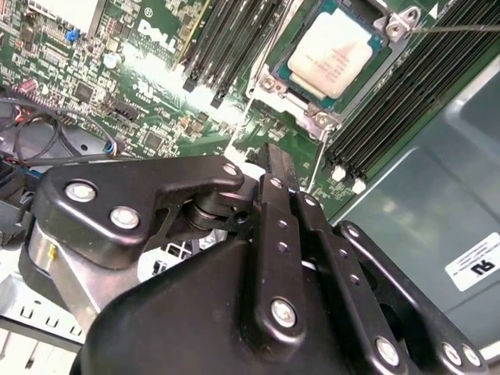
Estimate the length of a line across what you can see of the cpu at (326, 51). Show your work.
Real span ~ 4.4 cm
Endpoints: (303, 35), (358, 74)
Apparent span = sqrt((358 - 303)**2 + (74 - 35)**2) = 67 px
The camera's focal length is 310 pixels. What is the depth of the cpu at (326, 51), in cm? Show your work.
Depth = focal length * real span / apparent span = 310 * 4.4 / 67 = 20.4 cm
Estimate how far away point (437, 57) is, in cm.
19.9
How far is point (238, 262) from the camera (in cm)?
8.0
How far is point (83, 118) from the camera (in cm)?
23.1
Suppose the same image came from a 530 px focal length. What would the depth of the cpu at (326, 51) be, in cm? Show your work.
Depth = focal length * real span / apparent span = 530 * 4.4 / 67 = 34.8 cm
